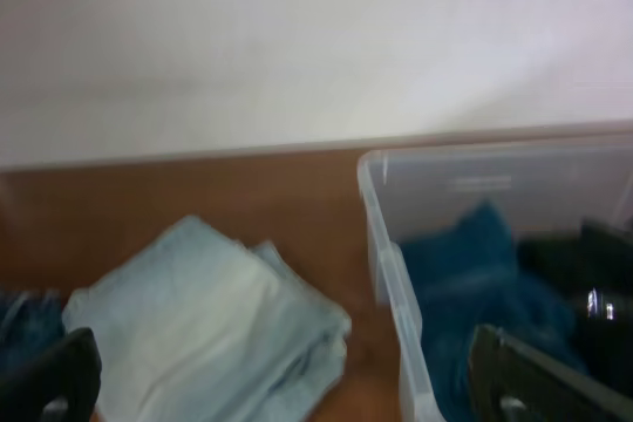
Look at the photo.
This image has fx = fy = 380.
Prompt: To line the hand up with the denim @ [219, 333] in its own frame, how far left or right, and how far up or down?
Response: left by 6.5 cm / down by 19.3 cm

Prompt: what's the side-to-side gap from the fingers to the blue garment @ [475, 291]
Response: right by 16.1 cm

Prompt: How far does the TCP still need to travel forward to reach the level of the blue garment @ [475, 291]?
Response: roughly 19.1 cm

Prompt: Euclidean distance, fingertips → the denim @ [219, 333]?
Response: roughly 29.0 cm

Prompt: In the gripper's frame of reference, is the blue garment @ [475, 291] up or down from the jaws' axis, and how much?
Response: down by 13.1 cm

